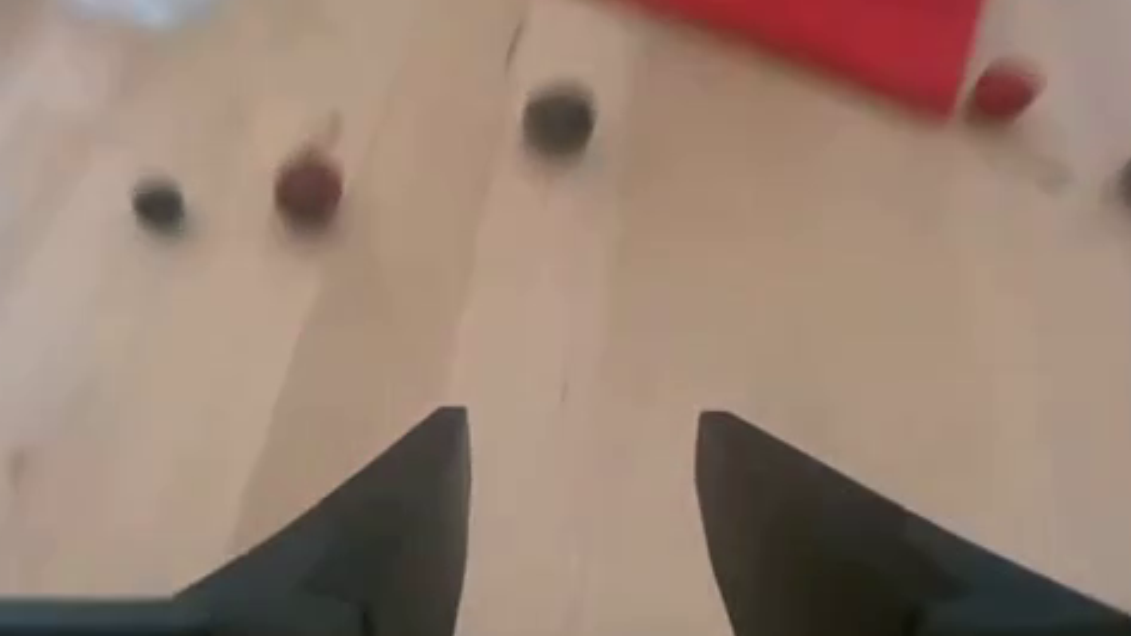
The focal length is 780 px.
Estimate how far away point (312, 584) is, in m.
0.062
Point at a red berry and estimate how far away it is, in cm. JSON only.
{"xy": [1007, 87], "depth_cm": 30.4}
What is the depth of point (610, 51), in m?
0.324
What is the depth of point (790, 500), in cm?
7.9
